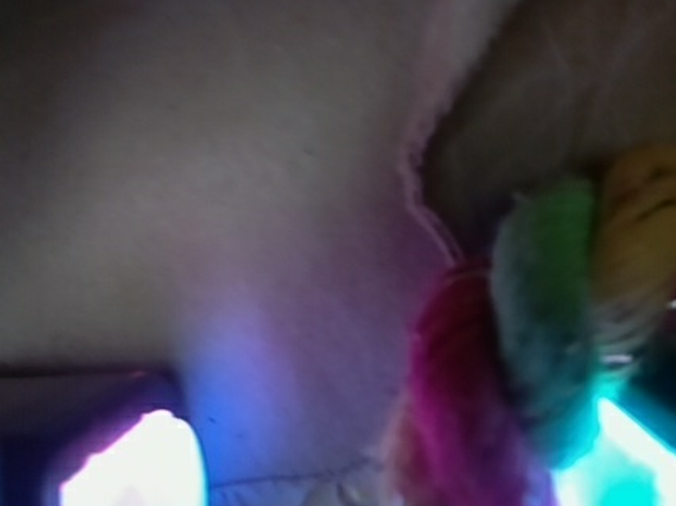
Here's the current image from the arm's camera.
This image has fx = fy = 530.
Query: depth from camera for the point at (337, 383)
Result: 5.9 cm
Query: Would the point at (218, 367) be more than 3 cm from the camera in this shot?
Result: yes
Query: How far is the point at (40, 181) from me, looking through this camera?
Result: 5.7 cm
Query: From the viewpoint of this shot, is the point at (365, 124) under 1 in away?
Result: no
